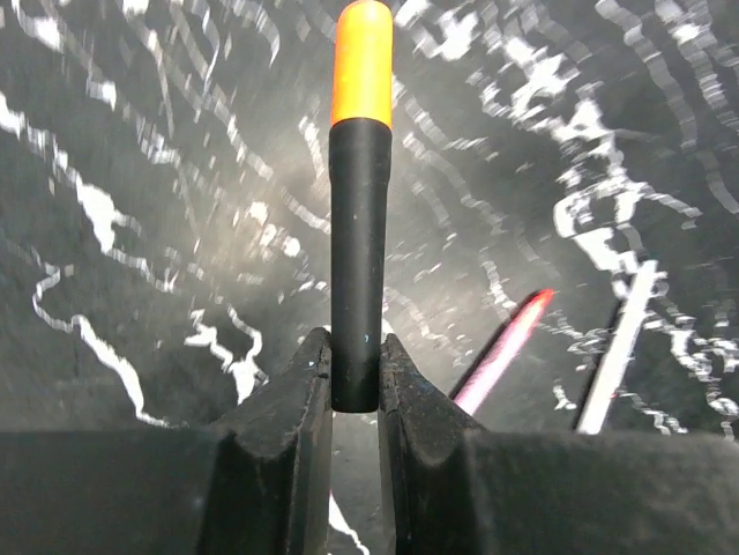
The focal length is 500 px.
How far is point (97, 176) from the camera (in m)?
0.216
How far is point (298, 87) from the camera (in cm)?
23.6
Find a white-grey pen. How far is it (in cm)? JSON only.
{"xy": [617, 347], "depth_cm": 26.7}
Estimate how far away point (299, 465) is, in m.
0.062
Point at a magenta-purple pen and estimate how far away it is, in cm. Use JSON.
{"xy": [500, 350], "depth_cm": 24.9}
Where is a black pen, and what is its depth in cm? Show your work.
Pixel: (359, 254)
Opposite edges: (330, 205), (386, 206)
Apparent size = √((386 − 330)² + (206 − 205)²) = 56 px
Physical size ≈ 1.4 cm
Distance from the camera = focal length × physical size / apparent size = 500 × 1.4 / 56 = 12.5 cm
